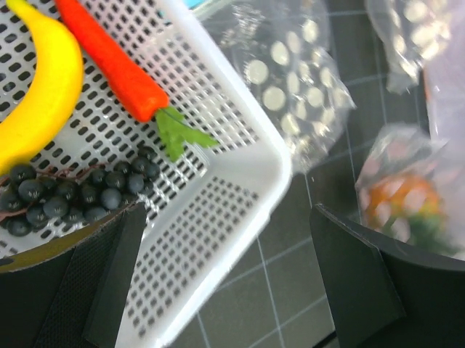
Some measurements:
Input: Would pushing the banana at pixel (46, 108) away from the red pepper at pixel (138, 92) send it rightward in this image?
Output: No.
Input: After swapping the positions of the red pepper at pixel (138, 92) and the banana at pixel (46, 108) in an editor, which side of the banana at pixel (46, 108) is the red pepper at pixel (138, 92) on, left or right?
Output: Left.
